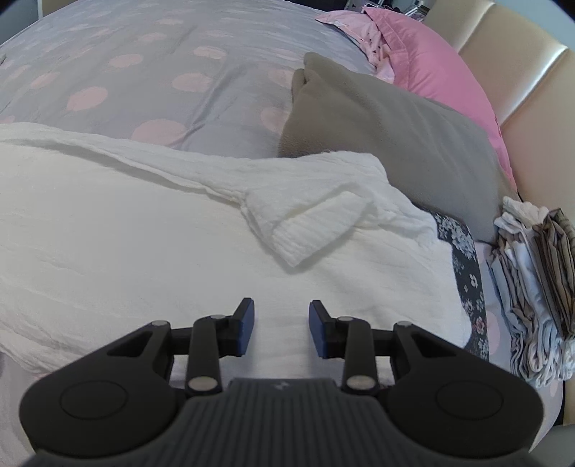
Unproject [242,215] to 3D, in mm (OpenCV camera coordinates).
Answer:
(-43, -27, 276)

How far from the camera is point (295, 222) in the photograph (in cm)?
20.5

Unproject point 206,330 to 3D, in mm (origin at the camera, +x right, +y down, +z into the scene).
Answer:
(-26, 31, 86)

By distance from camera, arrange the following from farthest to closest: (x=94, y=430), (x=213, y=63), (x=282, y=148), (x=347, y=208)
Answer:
(x=213, y=63), (x=282, y=148), (x=347, y=208), (x=94, y=430)

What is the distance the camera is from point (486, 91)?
2.249 ft

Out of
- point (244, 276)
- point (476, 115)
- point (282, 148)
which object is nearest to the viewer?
point (244, 276)

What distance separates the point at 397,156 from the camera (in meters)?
0.330

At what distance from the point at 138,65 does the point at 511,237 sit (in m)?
0.746

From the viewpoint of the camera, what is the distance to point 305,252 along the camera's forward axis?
204 mm

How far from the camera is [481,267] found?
358 millimetres

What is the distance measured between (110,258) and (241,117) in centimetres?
26.3

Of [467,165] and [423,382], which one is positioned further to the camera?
[467,165]

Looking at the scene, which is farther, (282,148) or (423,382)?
(282,148)

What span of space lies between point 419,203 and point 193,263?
0.293 meters

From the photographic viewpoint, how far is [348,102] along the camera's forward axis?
1.126ft

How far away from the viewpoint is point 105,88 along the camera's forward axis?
322 millimetres

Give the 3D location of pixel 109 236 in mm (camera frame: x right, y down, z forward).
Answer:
(-171, -5, 224)

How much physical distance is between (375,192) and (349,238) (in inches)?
1.92

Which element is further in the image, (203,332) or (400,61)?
(400,61)

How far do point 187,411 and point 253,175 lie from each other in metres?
0.243

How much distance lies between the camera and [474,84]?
52.5cm

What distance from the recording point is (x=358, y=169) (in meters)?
0.260

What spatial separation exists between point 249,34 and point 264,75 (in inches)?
10.63
